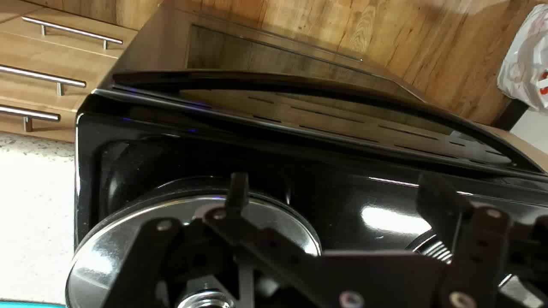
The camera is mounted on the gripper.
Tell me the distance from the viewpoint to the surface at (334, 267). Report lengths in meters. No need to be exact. 0.08 m
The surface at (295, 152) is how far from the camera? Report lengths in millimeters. 376 mm
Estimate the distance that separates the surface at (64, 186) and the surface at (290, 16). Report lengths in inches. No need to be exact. 44 in
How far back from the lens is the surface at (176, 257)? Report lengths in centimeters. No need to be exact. 10 cm
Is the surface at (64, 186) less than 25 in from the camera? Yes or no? yes
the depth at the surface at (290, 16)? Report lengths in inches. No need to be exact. 50 in
